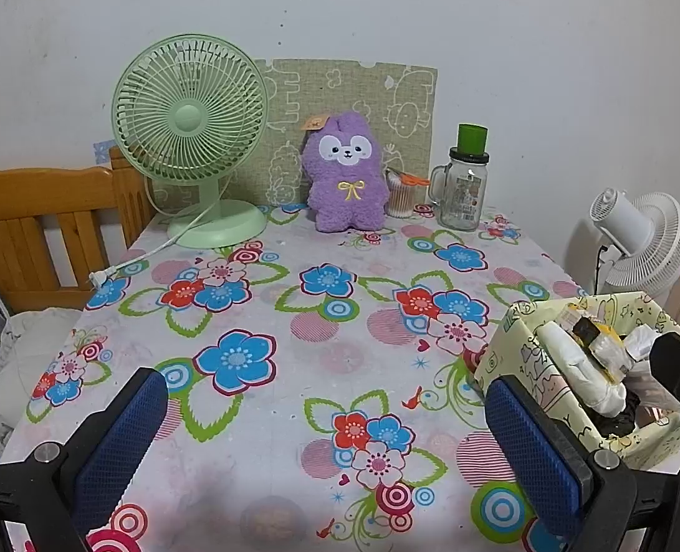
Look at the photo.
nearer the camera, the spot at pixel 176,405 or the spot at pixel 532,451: The spot at pixel 532,451
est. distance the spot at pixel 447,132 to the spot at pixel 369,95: 7.1in
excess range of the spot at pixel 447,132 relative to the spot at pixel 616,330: 15.5in
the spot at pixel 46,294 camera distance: 29.1in
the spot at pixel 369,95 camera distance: 26.3in
